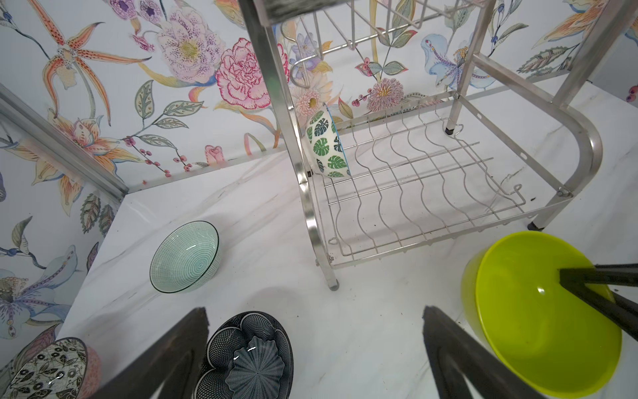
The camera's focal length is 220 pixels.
Is the green-leaf bowl at pixel (326, 145) displaced by at most 3 cm from the gripper's pointing axis? Return JSON.
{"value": true}
The green-leaf bowl at pixel (326, 145) won't move. To reach it, does the dark navy flower bowl at pixel (248, 359) go up or down in the image? Return JSON.
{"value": "up"}
Is the dark navy flower bowl at pixel (248, 359) located right or left of the gripper in the camera view? Return JSON.
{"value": "left"}
